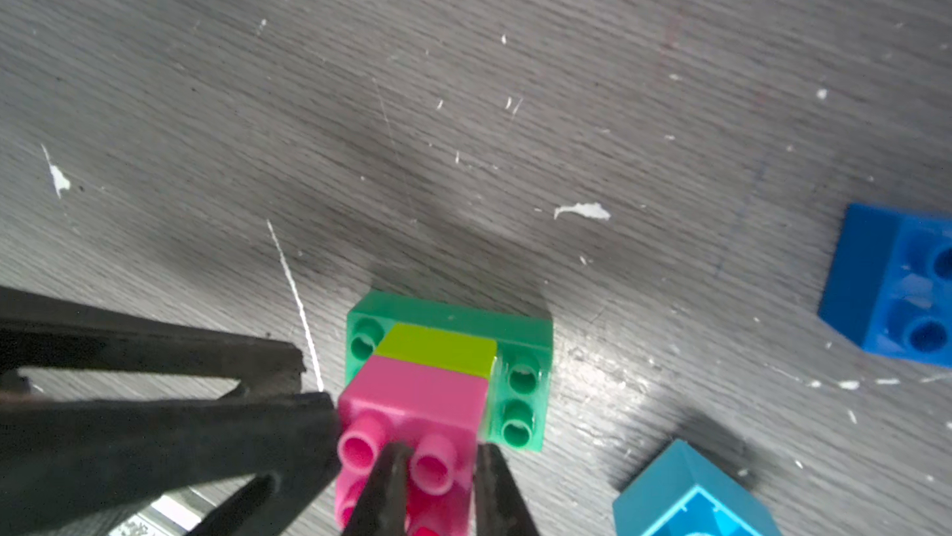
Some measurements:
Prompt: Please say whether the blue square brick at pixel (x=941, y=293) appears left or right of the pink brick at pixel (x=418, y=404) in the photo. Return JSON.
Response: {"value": "right"}

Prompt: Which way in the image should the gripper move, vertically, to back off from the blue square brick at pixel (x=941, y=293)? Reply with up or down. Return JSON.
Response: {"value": "down"}

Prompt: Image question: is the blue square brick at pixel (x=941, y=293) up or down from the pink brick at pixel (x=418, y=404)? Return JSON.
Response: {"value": "up"}

